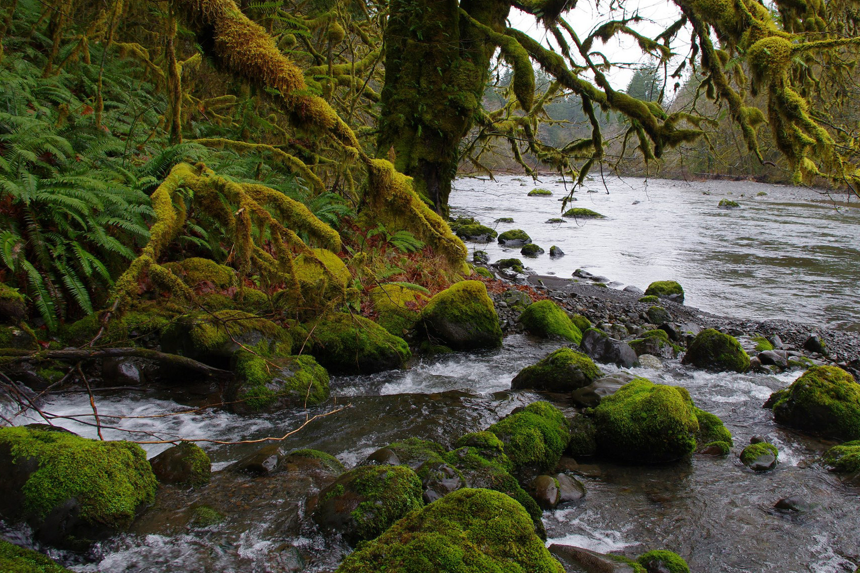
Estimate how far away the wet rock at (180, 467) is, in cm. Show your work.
Opposite edges: (150, 464), (211, 464)
Actual span ≈ 37.7 cm
Span in the image = 211 − 150 = 61 px
Focal length ≈ 530 px
Depth = focal length × actual span ÷ span in the image = 530 × 37.7 ÷ 61 = 327.6 cm
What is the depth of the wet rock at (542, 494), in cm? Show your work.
Opposite edges: (544, 474), (544, 509)
Actual span ≈ 24.2 cm
Span in the image = 509 − 474 = 35 px
Depth = focal length × actual span ÷ span in the image = 530 × 24.2 ÷ 35 = 366.5 cm
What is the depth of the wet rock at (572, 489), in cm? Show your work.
Opposite edges: (564, 473), (569, 501)
Actual span ≈ 20.9 cm
Span in the image = √((569 − 564)² + (501 − 473)²) = 28 px
Depth = focal length × actual span ÷ span in the image = 530 × 20.9 ÷ 28 = 395.6 cm
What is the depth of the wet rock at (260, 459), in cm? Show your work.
Opposite edges: (231, 470), (277, 445)
Actual span ≈ 34.6 cm
Span in the image = √((277 − 231)² + (470 − 445)²) = 52 px
Depth = focal length × actual span ÷ span in the image = 530 × 34.6 ÷ 52 = 352.7 cm
